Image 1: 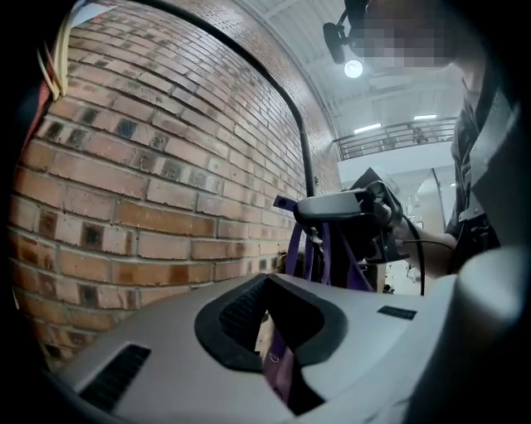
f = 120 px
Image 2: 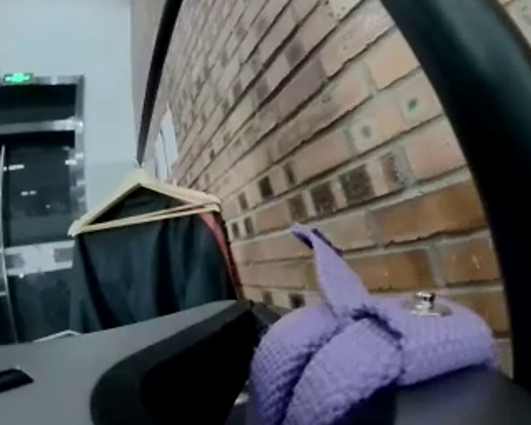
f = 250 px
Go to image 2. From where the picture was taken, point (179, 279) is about six hundred seventy-five millimetres away.
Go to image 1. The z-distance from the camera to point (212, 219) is three hundred thirty-three millimetres.
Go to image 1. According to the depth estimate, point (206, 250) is three hundred seven millimetres from the camera.
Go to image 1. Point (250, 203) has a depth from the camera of four hundred fifty-five millimetres.
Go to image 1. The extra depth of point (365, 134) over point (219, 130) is two thousand six hundred fifty-eight millimetres.
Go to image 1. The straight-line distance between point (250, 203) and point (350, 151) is four thousand two hundred ninety-nine millimetres.
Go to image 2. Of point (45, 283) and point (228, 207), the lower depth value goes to point (228, 207).
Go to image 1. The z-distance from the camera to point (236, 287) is eighty-four millimetres.
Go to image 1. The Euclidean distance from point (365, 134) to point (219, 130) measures four thousand eight hundred two millimetres.
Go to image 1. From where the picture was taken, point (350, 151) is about three thousand two hundred seventy-one millimetres away.
